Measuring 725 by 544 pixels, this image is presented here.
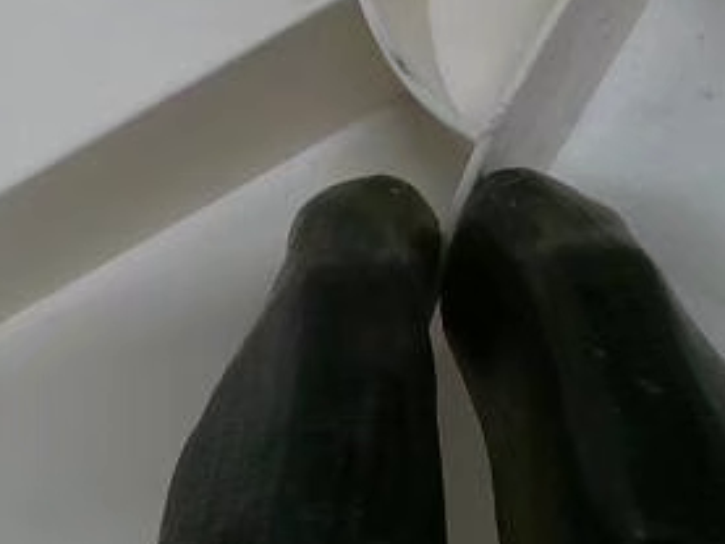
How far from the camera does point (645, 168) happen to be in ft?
0.370

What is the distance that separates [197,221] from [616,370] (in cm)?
7.0

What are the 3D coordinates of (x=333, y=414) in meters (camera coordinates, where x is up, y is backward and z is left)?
(-0.008, -0.065, 0.002)

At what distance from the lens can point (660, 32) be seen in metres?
0.116

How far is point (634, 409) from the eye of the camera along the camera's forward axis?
0.064 m

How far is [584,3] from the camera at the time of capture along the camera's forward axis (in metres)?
0.108

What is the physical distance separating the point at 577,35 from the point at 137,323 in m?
0.059

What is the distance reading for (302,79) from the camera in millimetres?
118

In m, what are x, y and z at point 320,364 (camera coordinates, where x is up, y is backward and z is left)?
(-0.006, -0.068, 0.003)

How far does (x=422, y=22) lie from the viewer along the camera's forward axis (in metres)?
0.123

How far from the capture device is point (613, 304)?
7.1 centimetres

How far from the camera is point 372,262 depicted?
0.078m

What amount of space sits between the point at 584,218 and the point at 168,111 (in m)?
0.053

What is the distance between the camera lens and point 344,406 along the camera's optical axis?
6.6cm

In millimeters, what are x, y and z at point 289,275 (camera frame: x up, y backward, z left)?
(0, -82, 6)
